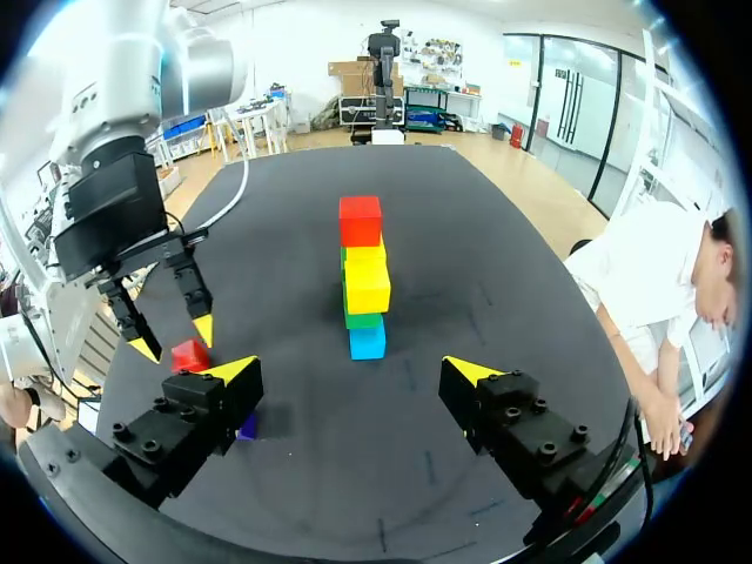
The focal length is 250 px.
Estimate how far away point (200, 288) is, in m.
0.18
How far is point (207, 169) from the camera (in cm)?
274.0
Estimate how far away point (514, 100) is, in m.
2.91
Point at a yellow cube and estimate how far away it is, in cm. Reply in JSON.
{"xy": [367, 276], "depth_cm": 17.5}
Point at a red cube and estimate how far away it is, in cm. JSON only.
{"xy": [358, 212], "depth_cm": 18.0}
